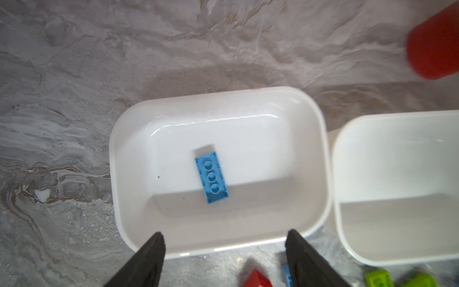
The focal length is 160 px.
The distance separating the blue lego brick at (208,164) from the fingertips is 0.139 meters.
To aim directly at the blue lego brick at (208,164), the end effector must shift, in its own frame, down.
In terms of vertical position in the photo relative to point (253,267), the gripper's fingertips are further up.
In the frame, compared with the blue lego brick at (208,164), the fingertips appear lower.
